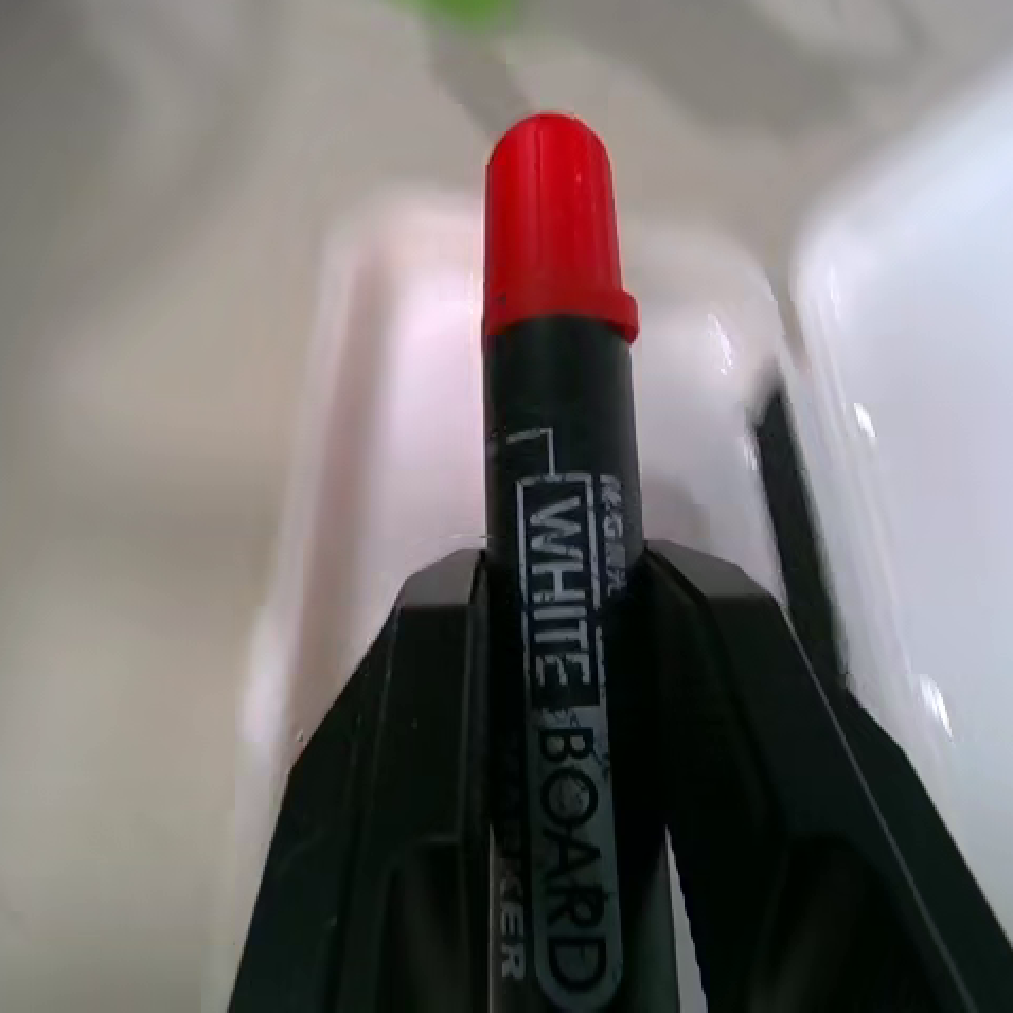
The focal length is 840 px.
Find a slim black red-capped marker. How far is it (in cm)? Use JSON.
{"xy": [579, 852], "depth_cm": 7.8}
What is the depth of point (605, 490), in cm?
8.8
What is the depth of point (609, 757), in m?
0.080
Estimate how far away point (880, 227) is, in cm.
16.9
